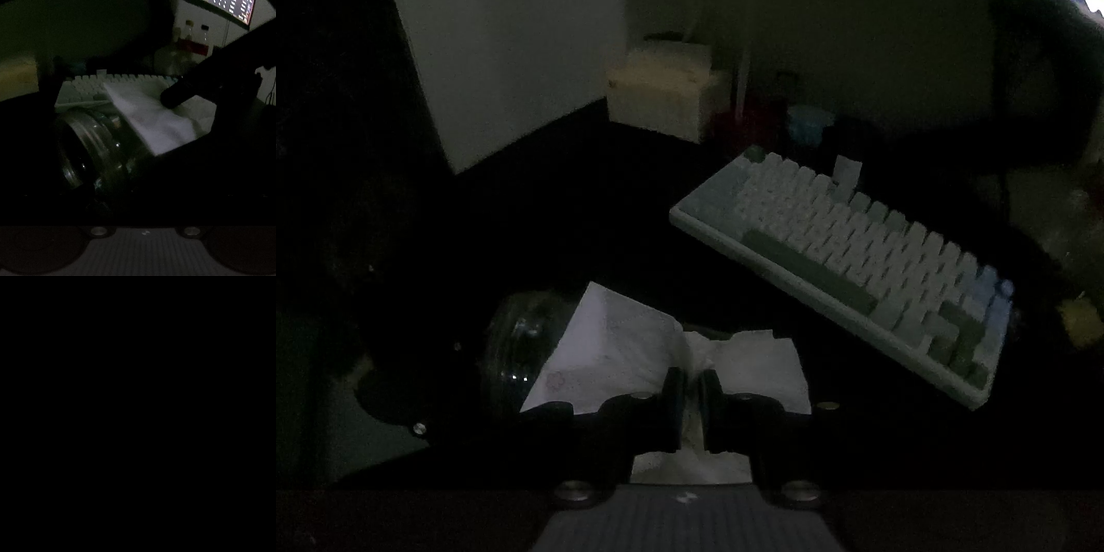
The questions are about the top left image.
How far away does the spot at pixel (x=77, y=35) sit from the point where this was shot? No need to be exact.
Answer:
Estimated at 16 in.
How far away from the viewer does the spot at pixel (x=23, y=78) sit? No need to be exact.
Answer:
11 in or so.
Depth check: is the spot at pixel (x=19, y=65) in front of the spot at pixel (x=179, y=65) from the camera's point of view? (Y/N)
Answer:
Y
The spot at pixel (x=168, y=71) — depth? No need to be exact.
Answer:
Maybe 23 in.
